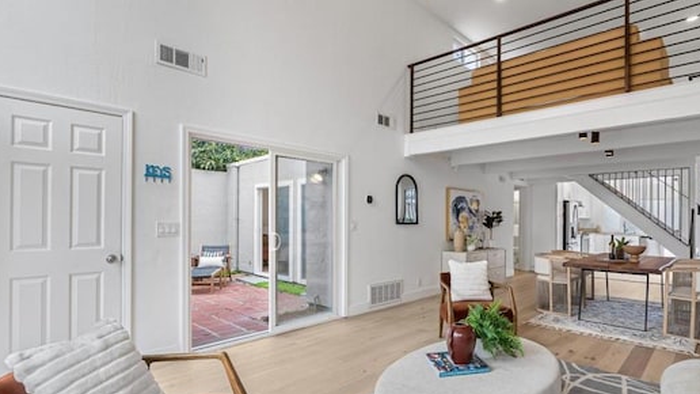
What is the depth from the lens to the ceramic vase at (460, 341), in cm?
230.1
